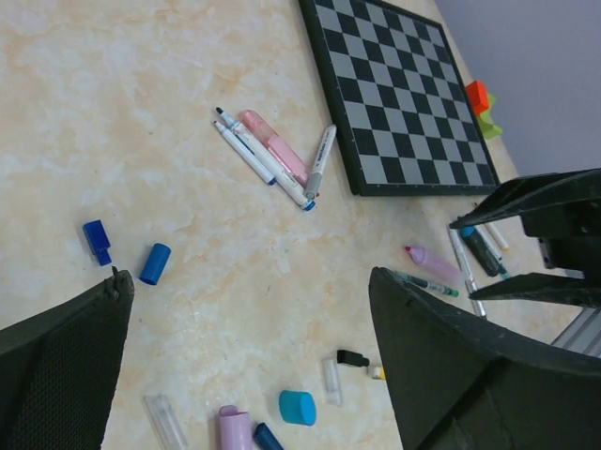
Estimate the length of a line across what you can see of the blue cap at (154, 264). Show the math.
Physical span ~ 3.3 cm
Edge pixels: (146, 283), (163, 245)
Span in pixels = sqrt((163 - 146)**2 + (283 - 245)**2) = 42 px
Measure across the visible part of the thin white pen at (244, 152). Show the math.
Physical span ~ 8.5 cm
Edge pixels: (215, 121), (273, 184)
Span in pixels = sqrt((273 - 215)**2 + (184 - 121)**2) = 86 px
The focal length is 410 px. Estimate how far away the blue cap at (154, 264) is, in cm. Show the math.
Distance from the camera = focal length * physical span / span in pixels = 410 * 3.3 / 42 = 32.2 cm
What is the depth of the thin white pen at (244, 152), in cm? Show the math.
Distance from the camera = focal length * physical span / span in pixels = 410 * 8.5 / 86 = 40.5 cm
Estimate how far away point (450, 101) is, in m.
0.622
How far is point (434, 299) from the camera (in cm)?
11.0
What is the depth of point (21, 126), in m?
0.309
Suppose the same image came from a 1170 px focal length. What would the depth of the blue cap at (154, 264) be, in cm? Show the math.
Distance from the camera = focal length * physical span / span in pixels = 1170 * 3.3 / 42 = 91.9 cm
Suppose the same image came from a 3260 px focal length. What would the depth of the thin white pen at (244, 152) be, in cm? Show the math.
Distance from the camera = focal length * physical span / span in pixels = 3260 * 8.5 / 86 = 322.2 cm
